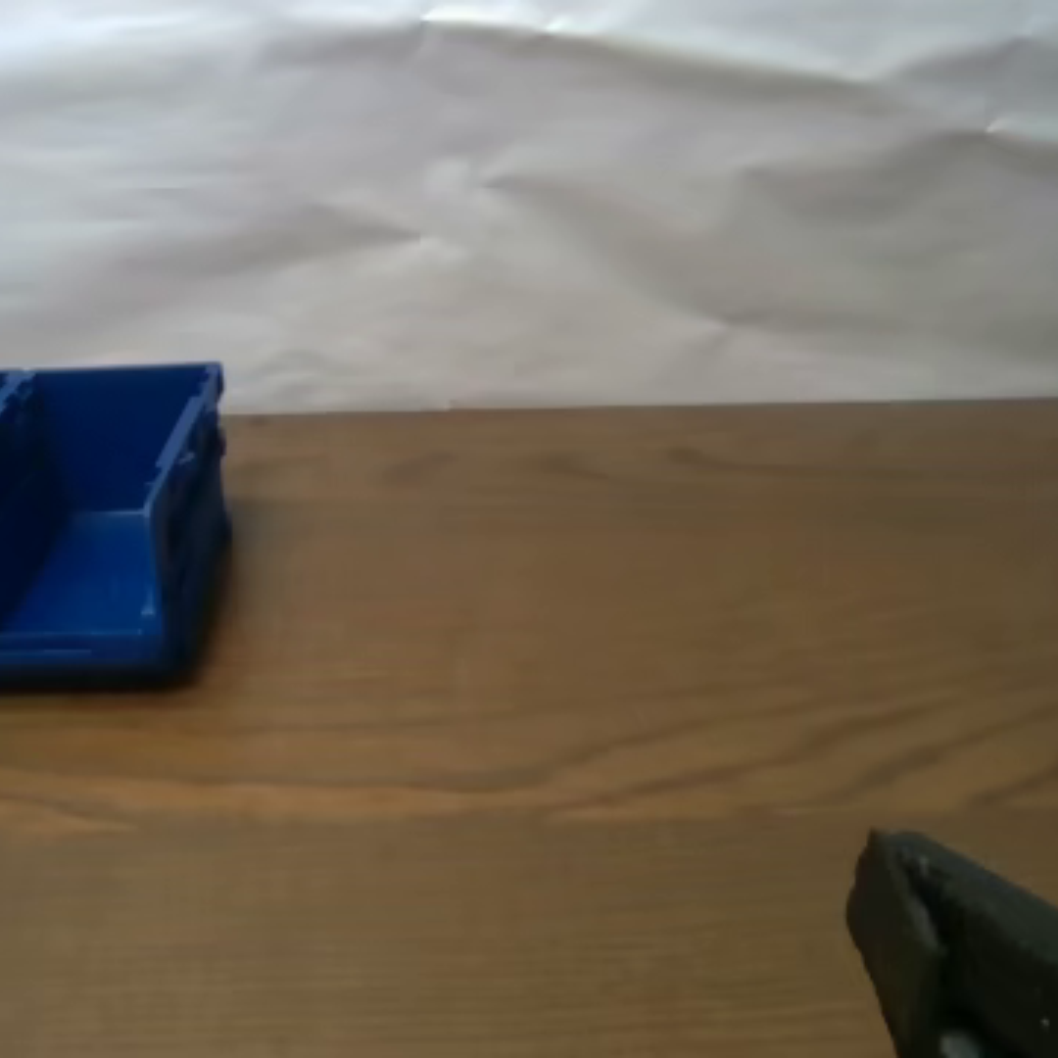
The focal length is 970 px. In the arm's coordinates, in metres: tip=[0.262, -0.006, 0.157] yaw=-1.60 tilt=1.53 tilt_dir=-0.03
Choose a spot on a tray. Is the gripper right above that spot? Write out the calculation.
Tray: at (72, 545)
Spot straight below the gripper: below the picture
Gap right in the picture ≈ -0.182 m
Gap up in the picture ≈ 0.338 m
Picture right, in the arm's axes = (cos(yaw), sin(yaw)) = (cos(-1.60), sin(-1.60)) = (-0.029, -1.000)
Picture up, in the arm's axes = (-sin(yaw), cos(yaw)) = (1.000, -0.029)
Move = gap right × picture right + gap up × picture up = -0.182 × (-0.029, -1.000) + 0.338 × (1.000, -0.029) = (0.343, 0.172) m
Goal = tip + move = (0.262, -0.006) + (0.343, 0.172) = (0.605, 0.166) m
Distance to move = √(0.343² + 0.172²) = 0.384 m
Lined up (within 0.02 m)? 0.384 ≥ 0.02, so no
